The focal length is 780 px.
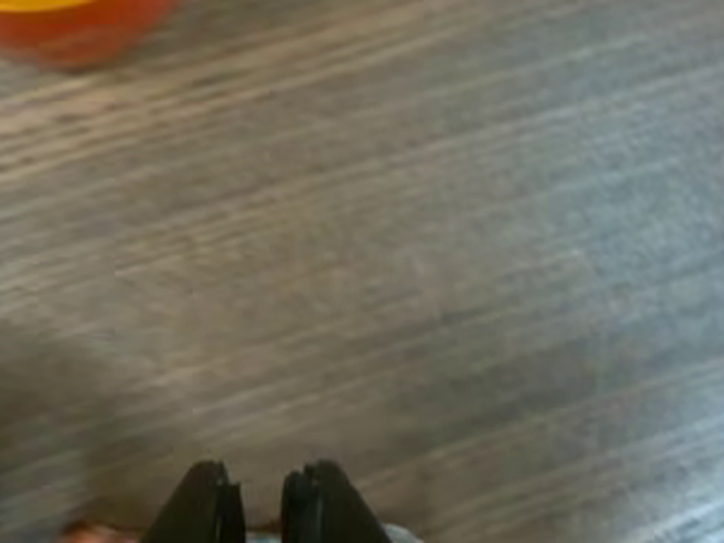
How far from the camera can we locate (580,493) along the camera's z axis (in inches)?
7.20

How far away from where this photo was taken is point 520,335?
178 mm

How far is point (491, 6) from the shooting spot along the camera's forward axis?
17.6 cm

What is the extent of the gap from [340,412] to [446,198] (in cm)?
5.2

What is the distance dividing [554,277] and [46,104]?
116 mm

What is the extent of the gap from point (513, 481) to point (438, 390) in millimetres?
27

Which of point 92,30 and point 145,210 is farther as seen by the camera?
point 145,210

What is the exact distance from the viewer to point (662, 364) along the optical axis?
18.8 centimetres

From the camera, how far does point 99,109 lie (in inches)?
6.05

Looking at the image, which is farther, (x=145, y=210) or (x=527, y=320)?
(x=527, y=320)

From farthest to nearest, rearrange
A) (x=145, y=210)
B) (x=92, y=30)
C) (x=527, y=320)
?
(x=527, y=320) → (x=145, y=210) → (x=92, y=30)

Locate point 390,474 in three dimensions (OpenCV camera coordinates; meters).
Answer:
(0.006, 0.043, 0.171)

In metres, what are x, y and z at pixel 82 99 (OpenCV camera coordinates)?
(-0.057, -0.035, 0.153)

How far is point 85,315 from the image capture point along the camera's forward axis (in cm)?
15.4

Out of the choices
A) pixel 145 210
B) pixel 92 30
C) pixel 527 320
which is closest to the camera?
pixel 92 30

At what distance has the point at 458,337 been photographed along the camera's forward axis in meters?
0.175

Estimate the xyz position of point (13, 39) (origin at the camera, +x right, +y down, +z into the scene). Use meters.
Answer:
(-0.055, -0.036, 0.115)

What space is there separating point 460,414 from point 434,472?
0.014 m

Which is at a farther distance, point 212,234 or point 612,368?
point 612,368

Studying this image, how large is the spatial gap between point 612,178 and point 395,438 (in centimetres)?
7.6

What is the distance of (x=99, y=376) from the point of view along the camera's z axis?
0.155m

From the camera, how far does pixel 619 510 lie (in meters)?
0.186

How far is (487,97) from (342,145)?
35mm
